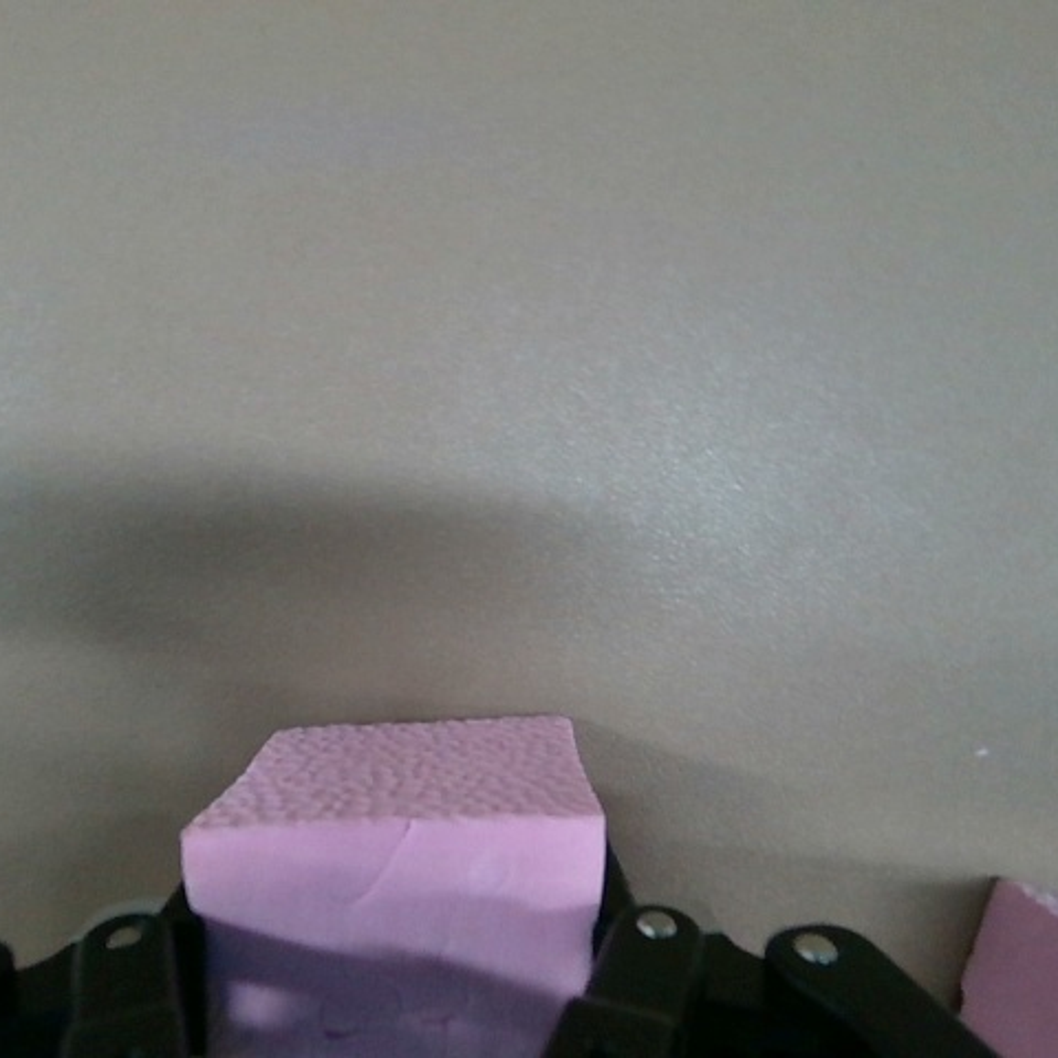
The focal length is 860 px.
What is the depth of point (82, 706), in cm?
17.2
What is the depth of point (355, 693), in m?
0.172
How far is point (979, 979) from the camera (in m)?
0.167
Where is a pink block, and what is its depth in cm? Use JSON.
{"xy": [395, 880], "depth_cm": 11.6}
